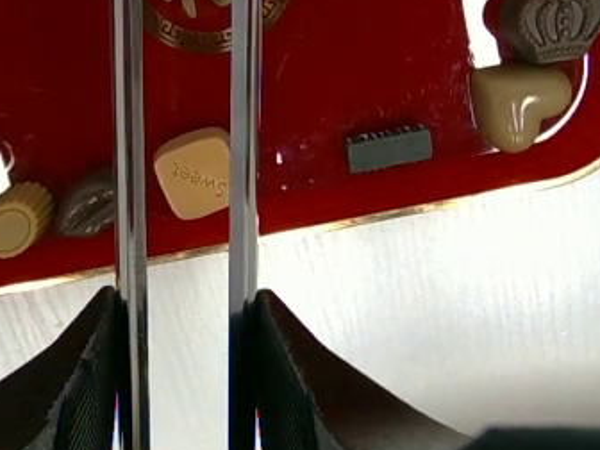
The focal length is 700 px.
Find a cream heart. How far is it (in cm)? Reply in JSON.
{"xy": [515, 97], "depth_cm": 20.8}
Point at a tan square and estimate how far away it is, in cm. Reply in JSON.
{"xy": [193, 163], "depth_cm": 21.7}
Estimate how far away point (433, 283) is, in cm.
24.2
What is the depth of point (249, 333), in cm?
13.6
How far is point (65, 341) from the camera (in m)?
0.113
